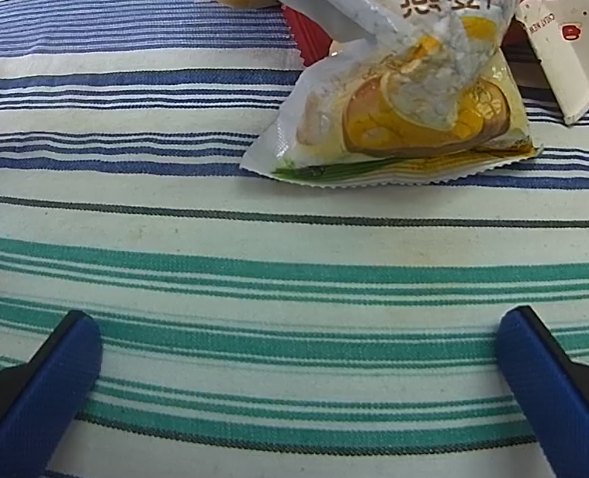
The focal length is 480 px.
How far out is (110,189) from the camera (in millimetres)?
137

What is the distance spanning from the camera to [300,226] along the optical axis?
0.130 m

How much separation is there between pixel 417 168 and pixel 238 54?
0.081 meters

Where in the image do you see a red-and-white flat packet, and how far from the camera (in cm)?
[583, 23], 13.8 cm

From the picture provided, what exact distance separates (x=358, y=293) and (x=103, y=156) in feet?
0.294

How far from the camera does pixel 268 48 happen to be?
6.55 inches

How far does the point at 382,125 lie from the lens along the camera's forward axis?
0.359 ft

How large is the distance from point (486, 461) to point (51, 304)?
0.118 m

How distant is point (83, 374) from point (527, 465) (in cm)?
10.7

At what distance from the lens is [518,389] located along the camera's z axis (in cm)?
9.7

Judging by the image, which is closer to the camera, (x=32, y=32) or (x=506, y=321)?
(x=506, y=321)

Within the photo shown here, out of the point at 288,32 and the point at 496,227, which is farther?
the point at 288,32

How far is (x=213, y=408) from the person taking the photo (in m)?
0.106

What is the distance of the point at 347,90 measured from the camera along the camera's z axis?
108 mm

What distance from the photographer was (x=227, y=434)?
0.103 meters

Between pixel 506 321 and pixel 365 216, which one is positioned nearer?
pixel 506 321

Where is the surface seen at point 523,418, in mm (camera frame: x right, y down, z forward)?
(56, 46, 102)

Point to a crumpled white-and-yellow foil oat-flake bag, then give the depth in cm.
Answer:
[405,70], 9.7 cm

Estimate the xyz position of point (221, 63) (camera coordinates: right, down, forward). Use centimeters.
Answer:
(-2.7, -6.3, 16.3)
